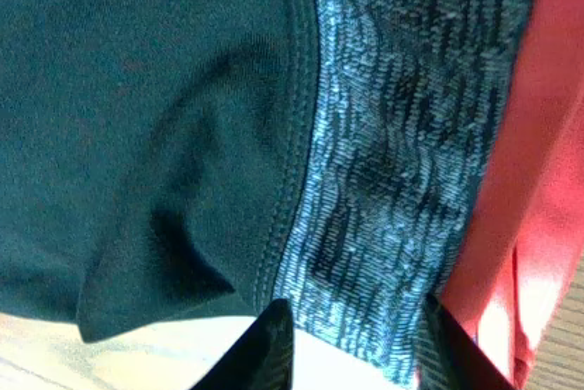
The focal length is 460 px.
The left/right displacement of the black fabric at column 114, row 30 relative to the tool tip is 2.6 in left.
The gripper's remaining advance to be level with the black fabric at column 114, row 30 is 2.1 in.
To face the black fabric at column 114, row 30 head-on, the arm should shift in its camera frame up.
